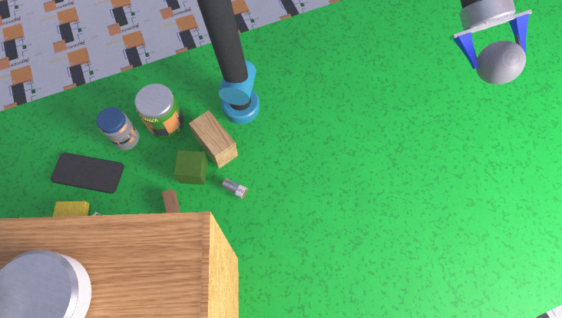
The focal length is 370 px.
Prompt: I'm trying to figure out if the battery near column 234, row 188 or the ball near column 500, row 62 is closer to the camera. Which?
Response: The ball.

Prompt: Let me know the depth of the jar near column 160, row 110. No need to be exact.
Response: 739 mm.

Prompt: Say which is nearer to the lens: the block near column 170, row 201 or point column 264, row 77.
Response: The block near column 170, row 201.

